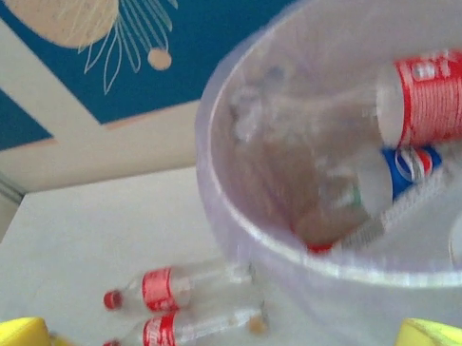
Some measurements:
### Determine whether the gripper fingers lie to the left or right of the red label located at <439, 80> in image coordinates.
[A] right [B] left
[B]

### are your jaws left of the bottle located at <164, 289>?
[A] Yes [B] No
[B]

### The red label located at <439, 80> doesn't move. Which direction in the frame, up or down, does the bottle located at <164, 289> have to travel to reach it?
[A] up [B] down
[A]

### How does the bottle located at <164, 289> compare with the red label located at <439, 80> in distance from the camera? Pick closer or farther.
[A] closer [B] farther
[B]

